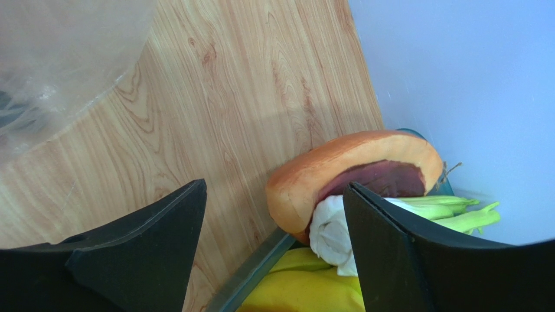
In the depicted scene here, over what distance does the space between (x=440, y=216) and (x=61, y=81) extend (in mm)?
356

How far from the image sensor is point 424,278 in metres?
0.07

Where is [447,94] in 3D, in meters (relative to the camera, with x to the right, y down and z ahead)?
(0.216, -0.075, 0.344)

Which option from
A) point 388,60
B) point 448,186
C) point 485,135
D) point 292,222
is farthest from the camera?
point 388,60

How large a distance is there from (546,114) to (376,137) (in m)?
0.20

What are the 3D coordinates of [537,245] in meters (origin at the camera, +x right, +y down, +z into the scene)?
(0.039, 0.013, 0.041)

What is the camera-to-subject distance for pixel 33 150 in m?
0.20

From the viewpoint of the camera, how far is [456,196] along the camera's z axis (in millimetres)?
376

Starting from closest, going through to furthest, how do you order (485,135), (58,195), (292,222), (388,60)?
1. (292,222)
2. (58,195)
3. (485,135)
4. (388,60)

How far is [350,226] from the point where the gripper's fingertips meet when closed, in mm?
44

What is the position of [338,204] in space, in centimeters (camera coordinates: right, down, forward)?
(4.0, 3.1, 17.4)

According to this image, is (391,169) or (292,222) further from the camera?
(391,169)

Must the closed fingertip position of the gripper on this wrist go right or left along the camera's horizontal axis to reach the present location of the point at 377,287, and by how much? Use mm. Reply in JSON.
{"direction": "right", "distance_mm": 38}

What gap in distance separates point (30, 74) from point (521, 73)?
1.441 ft

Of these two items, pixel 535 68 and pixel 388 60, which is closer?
pixel 535 68

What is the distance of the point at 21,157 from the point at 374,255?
0.776 ft

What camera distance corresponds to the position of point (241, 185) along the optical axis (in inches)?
11.32

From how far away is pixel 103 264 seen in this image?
0.06 metres

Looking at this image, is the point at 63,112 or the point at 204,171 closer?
the point at 63,112

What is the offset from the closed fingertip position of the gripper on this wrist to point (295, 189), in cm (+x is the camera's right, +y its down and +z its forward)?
(1.4, 0.5, 2.6)

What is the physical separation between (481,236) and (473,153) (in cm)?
11.6

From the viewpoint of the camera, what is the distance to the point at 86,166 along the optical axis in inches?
8.48

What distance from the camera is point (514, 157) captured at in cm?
31.2

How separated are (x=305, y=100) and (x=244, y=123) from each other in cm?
9.1

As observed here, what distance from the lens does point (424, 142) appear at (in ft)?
0.93

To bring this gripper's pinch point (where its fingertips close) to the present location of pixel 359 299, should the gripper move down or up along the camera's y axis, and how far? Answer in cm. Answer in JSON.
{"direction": "down", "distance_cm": 6.6}

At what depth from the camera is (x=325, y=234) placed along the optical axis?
0.17m
